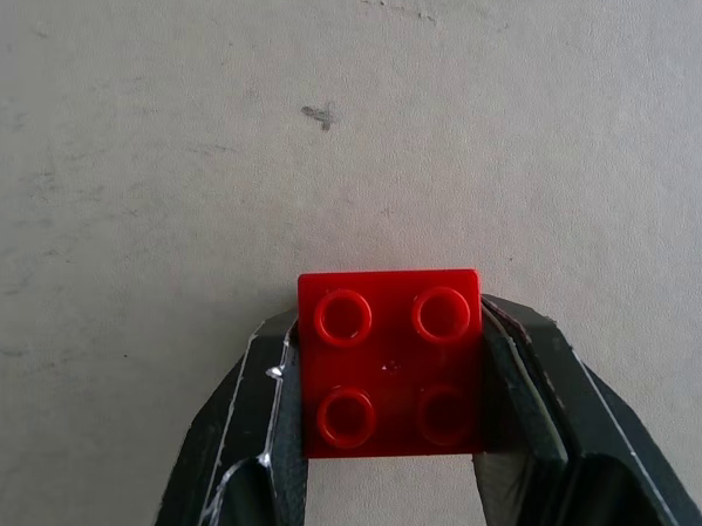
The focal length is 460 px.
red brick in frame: yes
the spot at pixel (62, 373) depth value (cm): 10.5
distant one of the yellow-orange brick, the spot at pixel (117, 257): not in frame
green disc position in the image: no green disc in view
